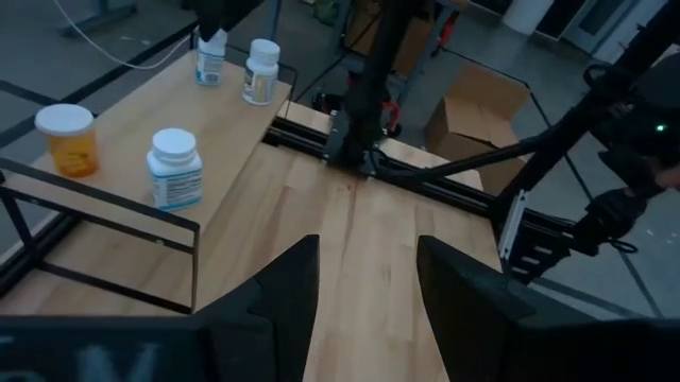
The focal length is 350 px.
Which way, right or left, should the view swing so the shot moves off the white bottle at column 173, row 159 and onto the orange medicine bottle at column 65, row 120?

left

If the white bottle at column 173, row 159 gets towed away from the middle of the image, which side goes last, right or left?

right

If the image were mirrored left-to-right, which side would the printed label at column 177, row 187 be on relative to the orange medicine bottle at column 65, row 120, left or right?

left

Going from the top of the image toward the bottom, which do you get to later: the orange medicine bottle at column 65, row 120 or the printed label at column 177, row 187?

the printed label

